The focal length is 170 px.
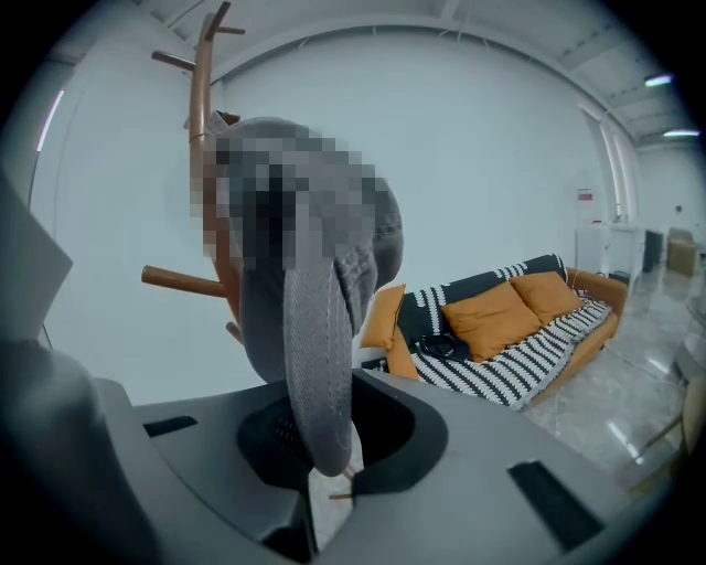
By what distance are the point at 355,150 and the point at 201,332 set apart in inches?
48.56

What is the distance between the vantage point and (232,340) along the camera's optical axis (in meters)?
0.76

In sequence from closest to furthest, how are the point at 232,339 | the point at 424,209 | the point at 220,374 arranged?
the point at 220,374, the point at 232,339, the point at 424,209

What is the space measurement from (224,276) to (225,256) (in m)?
0.02

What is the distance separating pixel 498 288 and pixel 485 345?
0.42 m

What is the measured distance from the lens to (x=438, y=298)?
931 mm

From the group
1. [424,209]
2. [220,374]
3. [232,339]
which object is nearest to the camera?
[220,374]

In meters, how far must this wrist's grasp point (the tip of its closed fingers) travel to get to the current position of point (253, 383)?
1.07

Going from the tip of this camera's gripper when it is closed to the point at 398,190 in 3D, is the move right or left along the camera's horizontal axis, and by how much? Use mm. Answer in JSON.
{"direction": "right", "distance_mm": 276}

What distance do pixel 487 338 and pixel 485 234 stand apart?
635 mm

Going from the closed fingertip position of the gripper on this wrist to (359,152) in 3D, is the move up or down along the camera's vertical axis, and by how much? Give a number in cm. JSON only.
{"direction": "up", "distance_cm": 79.8}

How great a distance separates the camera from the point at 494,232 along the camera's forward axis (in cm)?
84.2

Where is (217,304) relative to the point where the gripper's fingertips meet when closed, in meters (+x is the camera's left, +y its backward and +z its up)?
(0.682, -0.622, -0.046)

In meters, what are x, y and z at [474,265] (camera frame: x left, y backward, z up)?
(-0.786, -0.909, 0.123)

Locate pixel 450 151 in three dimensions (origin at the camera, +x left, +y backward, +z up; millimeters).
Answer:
(-590, -740, 786)

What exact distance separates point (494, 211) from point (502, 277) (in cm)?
42.7

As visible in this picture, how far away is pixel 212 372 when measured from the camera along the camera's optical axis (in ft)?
2.00

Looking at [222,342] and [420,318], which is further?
[420,318]

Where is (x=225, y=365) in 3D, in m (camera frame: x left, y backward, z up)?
(0.630, -0.675, -0.409)

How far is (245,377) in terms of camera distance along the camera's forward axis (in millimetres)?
790

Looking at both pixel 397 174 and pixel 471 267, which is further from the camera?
pixel 471 267

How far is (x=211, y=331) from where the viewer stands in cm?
65.0

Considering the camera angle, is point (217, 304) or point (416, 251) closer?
point (217, 304)

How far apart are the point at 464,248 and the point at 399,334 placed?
0.66 metres

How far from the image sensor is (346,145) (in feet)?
2.58

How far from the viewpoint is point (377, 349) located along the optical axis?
1.05 m

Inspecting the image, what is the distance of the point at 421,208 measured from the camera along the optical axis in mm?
854
